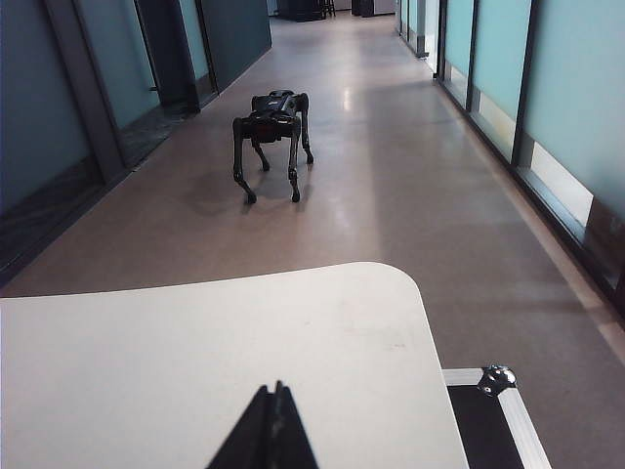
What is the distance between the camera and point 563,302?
151.2 centimetres

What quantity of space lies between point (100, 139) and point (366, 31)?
18.326 ft

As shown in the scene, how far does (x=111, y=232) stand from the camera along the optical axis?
2243mm

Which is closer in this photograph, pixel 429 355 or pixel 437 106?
pixel 429 355

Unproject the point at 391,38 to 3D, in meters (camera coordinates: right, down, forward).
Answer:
(1.089, -2.903, 6.658)

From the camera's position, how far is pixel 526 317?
146.3cm

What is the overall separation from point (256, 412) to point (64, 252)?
7.650ft

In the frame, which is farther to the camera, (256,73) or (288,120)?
(256,73)

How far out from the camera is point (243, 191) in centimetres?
255.5

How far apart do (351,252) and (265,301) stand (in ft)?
4.982

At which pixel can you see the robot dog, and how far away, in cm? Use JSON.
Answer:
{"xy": [270, 127], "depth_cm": 217.6}

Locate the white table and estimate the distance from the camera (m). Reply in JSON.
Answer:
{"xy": [195, 343], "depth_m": 0.343}

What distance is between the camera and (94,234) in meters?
2.248

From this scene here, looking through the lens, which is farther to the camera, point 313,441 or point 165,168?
point 165,168

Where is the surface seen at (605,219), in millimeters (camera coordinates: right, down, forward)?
(1059, -51, 1641)

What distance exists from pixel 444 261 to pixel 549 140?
78.0 cm

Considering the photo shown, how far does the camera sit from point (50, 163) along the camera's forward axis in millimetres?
2273

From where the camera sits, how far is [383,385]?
0.292m

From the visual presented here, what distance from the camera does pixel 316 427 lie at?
26.9 cm
